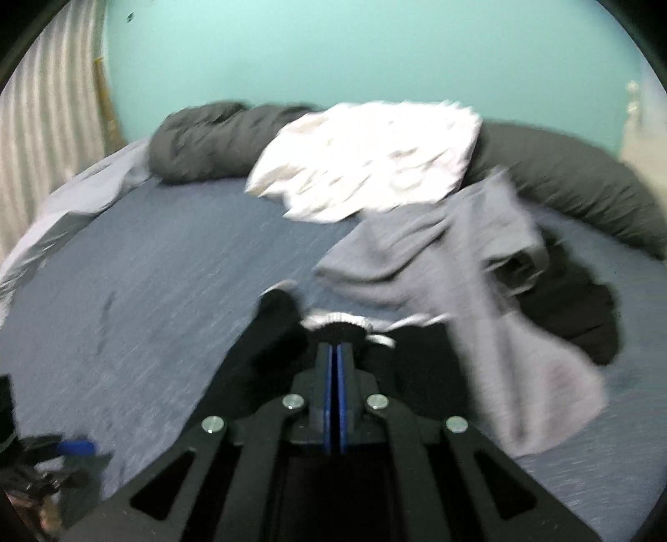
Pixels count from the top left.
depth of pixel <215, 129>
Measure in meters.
0.590 m or so.
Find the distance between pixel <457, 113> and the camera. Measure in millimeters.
Pixel <457, 113> sits about 461 mm away.
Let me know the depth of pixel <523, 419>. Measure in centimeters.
I'd say 13.7 cm.
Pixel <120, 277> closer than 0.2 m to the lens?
no
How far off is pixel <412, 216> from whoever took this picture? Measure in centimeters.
The camera is 34.5 cm from pixel <412, 216>.
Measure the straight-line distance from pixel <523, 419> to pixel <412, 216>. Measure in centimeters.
It's about 29.2 cm.
